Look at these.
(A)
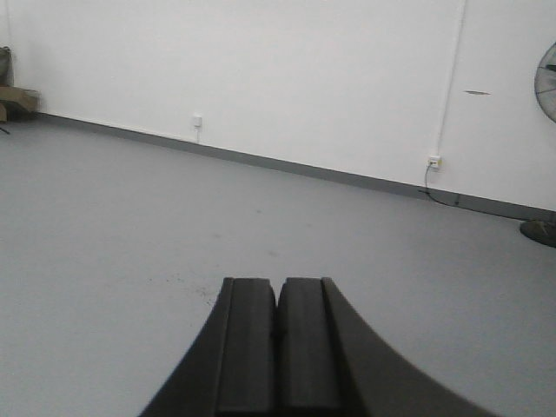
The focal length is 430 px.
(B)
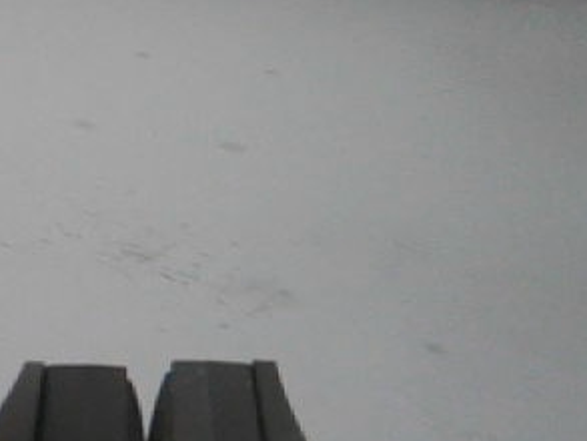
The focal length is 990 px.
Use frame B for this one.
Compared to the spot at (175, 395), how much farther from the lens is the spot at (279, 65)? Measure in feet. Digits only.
8.0

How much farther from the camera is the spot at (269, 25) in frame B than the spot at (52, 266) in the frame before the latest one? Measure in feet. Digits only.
3.1

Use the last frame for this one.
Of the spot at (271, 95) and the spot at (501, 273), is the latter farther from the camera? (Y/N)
N

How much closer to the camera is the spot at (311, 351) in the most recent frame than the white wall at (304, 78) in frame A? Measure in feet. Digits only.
5.9

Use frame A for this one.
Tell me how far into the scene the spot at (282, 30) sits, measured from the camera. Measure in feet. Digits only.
11.0

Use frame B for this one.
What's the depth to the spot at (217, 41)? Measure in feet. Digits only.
8.8

